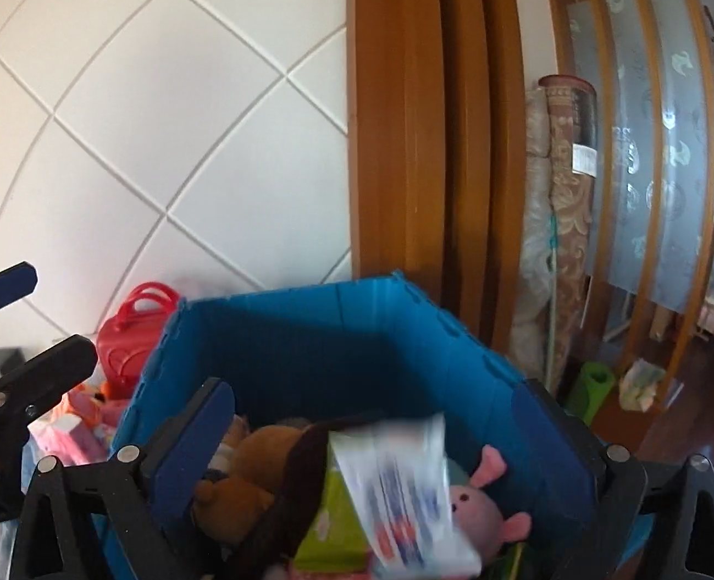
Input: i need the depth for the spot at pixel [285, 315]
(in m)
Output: 0.592
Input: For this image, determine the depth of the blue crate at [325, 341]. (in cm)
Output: 62.1
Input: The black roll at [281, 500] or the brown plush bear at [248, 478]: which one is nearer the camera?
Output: black roll
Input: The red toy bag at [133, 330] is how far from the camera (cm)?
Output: 57.9
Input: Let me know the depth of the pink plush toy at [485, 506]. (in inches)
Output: 9.2
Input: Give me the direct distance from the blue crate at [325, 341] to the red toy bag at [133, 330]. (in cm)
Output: 39.9
